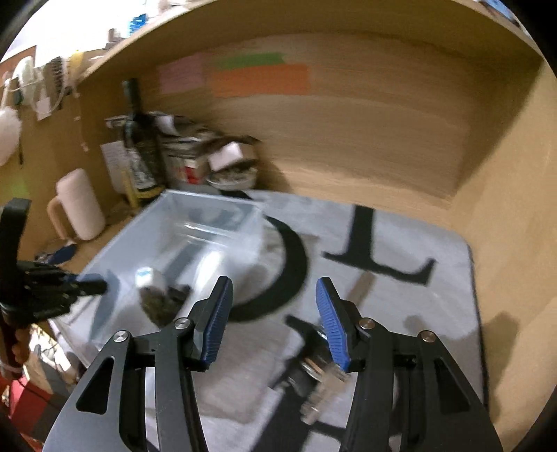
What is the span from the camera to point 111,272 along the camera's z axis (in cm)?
21.7

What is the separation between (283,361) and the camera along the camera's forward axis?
18.3 cm

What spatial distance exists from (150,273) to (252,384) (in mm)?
168

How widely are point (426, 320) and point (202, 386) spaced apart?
0.848 ft

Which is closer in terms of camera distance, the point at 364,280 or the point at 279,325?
the point at 279,325

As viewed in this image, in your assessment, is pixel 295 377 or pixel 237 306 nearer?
pixel 295 377

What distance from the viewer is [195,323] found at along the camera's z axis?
3.02 inches

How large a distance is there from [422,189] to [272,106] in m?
0.343

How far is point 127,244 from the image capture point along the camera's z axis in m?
0.241

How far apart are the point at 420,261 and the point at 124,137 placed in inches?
21.63

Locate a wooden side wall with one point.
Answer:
[505,243]

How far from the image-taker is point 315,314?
225mm

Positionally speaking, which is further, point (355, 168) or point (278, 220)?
point (355, 168)

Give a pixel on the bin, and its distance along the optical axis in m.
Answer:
[209,223], 0.318 m

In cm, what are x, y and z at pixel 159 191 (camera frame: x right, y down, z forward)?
(-22.8, -7.9, 38.4)

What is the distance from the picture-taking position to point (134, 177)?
351mm

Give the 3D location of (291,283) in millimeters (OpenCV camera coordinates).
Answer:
(23, 65, 261)

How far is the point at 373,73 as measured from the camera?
0.267m

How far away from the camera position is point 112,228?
1.274 feet
